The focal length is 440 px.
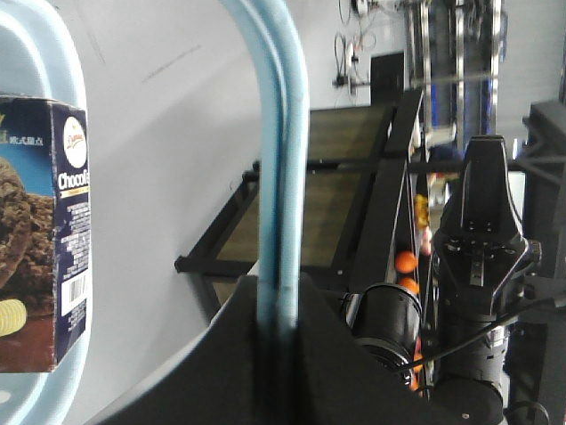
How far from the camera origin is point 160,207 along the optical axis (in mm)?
1483

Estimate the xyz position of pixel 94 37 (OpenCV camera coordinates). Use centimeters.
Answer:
(-52.6, -48.8, 120.4)

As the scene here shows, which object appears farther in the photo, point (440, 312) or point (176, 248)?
point (176, 248)

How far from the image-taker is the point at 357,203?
165.4 cm

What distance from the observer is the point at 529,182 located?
166.2 centimetres

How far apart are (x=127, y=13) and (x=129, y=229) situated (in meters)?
0.662

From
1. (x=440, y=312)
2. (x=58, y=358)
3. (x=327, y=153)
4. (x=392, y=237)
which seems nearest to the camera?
(x=58, y=358)

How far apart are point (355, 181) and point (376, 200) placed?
0.237m

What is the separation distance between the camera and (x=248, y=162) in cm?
205.8

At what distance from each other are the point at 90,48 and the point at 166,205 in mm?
551

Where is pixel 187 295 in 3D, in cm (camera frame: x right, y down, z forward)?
(-35.6, 30.8, 164.3)

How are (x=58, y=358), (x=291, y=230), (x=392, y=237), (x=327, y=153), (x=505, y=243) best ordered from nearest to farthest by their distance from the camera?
(x=291, y=230), (x=58, y=358), (x=505, y=243), (x=392, y=237), (x=327, y=153)

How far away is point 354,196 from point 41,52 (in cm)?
153.2

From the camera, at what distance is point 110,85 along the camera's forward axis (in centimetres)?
126.3

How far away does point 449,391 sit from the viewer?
391 millimetres

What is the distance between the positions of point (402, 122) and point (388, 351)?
1830 mm

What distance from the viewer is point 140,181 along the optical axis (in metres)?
1.390

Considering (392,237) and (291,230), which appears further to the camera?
(392,237)

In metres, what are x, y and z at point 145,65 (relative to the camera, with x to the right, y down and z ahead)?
(-0.445, -0.475, 1.397)

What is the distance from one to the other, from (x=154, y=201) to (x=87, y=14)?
586mm

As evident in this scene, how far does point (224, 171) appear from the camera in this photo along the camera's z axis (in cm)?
186.1

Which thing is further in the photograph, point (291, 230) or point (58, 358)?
point (58, 358)

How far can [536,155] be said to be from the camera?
175.7cm
